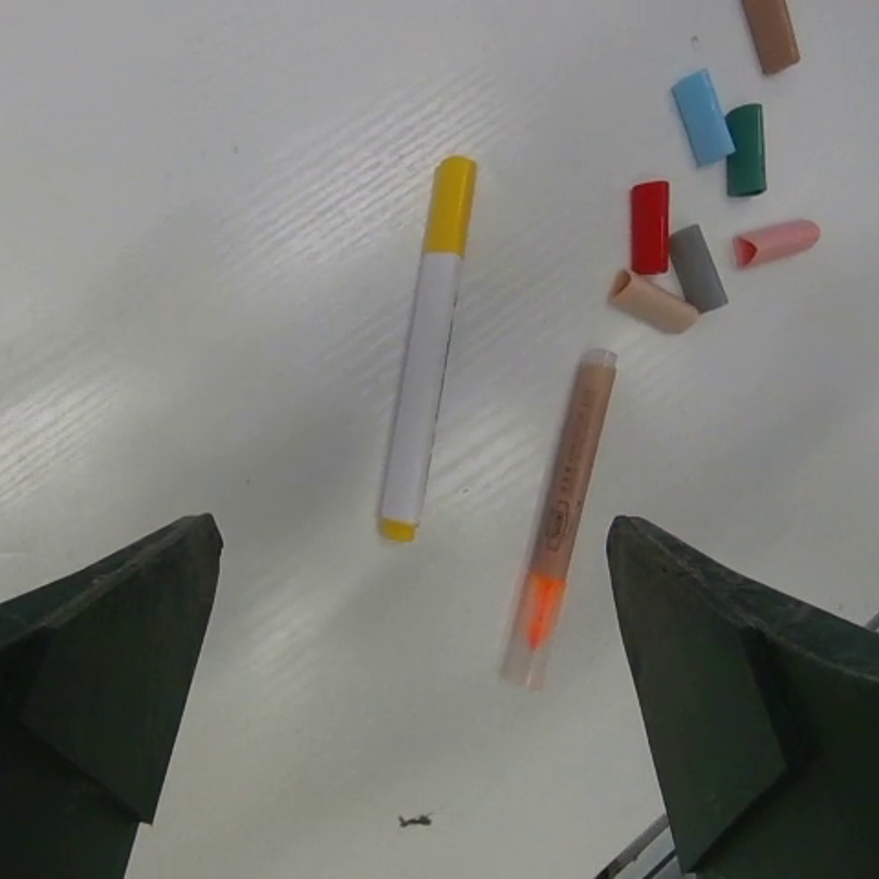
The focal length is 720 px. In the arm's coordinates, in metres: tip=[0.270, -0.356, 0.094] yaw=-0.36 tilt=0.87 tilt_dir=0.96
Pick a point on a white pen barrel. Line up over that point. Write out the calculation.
White pen barrel: pixel (422, 385)
Where the gripper would land: (348, 488)
Error right in the picture ≈ 0.023 m
Error up in the picture ≈ 0.032 m
Picture right, in the arm's axes = (cos(yaw), sin(yaw)) = (cos(-0.36), sin(-0.36)) = (0.936, -0.352)
Picture up, in the arm's axes = (-sin(yaw), cos(yaw)) = (0.352, 0.936)
Move = error right · picture right + error up · picture up = 0.023 · (0.936, -0.352) + 0.032 · (0.352, 0.936) = (0.033, 0.022) m
Target = tip + move = (0.270, -0.356) + (0.033, 0.022) = (0.303, -0.334) m
Distance to move = √(0.033² + 0.022²) = 0.040 m
Already lined up (within 0.02 m)? 0.040 ≥ 0.02, so no
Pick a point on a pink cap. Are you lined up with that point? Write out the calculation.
Pink cap: pixel (775, 242)
Where the gripper would land: (348, 488)
Error right in the picture ≈ 0.156 m
Error up in the picture ≈ 0.084 m
Picture right, in the arm's axes = (cos(yaw), sin(yaw)) = (cos(-0.36), sin(-0.36)) = (0.936, -0.352)
Picture up, in the arm's axes = (-sin(yaw), cos(yaw)) = (0.352, 0.936)
Move = error right · picture right + error up · picture up = 0.156 · (0.936, -0.352) + 0.084 · (0.352, 0.936) = (0.176, 0.024) m
Target = tip + move = (0.270, -0.356) + (0.176, 0.024) = (0.446, -0.332) m
Distance to move = √(0.176² + 0.024²) = 0.178 m
Lined up (within 0.02 m)? 0.178 ≥ 0.02, so no
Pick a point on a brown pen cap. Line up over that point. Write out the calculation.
Brown pen cap: pixel (771, 26)
Where the gripper would land: (348, 488)
Error right in the picture ≈ 0.151 m
Error up in the picture ≈ 0.161 m
Picture right, in the arm's axes = (cos(yaw), sin(yaw)) = (cos(-0.36), sin(-0.36)) = (0.936, -0.352)
Picture up, in the arm's axes = (-sin(yaw), cos(yaw)) = (0.352, 0.936)
Move = error right · picture right + error up · picture up = 0.151 · (0.936, -0.352) + 0.161 · (0.352, 0.936) = (0.198, 0.098) m
Target = tip + move = (0.270, -0.356) + (0.198, 0.098) = (0.468, -0.258) m
Distance to move = √(0.198² + 0.098²) = 0.221 m
Already lined up (within 0.02 m)? 0.221 ≥ 0.02, so no
